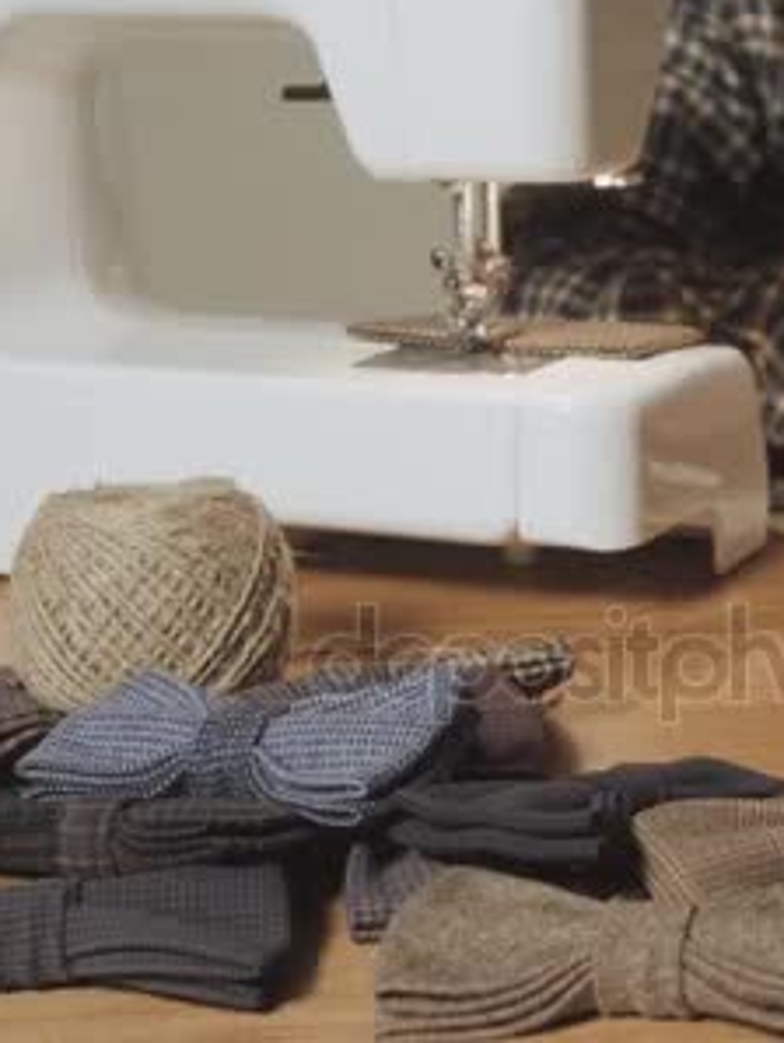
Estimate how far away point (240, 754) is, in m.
0.644
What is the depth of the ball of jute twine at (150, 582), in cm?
74.2
